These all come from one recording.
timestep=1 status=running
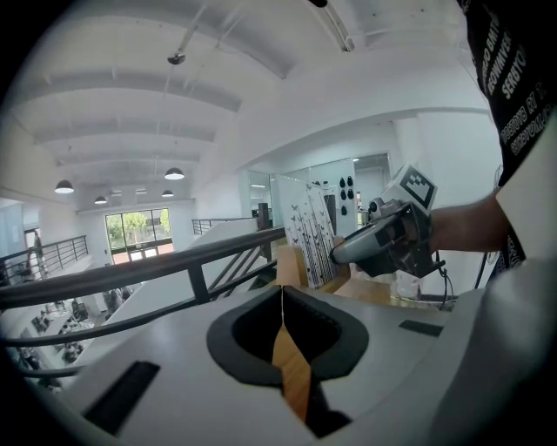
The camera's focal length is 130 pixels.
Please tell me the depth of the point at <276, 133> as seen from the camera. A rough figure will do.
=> 201 centimeters
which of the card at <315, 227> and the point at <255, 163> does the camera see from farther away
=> the point at <255, 163>
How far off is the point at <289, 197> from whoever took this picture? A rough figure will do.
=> 15 centimeters
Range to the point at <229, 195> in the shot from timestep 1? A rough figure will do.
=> 365 centimeters
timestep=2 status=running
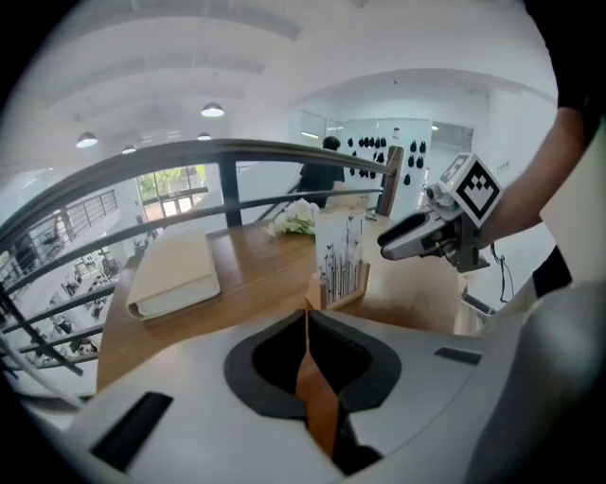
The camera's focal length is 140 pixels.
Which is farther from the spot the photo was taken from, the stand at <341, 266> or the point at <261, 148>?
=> the point at <261, 148>
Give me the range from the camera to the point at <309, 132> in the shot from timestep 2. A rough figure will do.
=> 323 centimeters
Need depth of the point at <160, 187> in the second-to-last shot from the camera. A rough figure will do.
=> 450 centimeters
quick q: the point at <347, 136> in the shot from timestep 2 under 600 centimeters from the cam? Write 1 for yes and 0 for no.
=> 1
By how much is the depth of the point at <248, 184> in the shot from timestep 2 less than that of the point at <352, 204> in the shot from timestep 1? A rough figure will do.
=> 128 centimeters
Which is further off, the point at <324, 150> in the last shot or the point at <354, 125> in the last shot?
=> the point at <354, 125> in the last shot
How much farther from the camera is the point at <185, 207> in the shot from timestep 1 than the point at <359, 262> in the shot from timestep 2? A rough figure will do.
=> 548 centimeters
